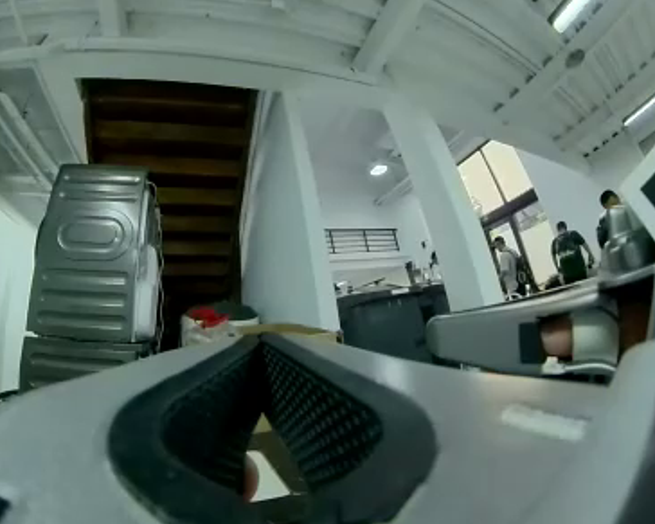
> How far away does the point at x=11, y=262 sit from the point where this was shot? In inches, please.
63.0
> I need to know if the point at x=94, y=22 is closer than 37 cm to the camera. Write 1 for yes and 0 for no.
0
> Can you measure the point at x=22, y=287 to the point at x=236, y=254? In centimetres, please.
249.5
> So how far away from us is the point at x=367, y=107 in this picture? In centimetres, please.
184.4
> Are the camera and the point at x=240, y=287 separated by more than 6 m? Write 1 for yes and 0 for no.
0
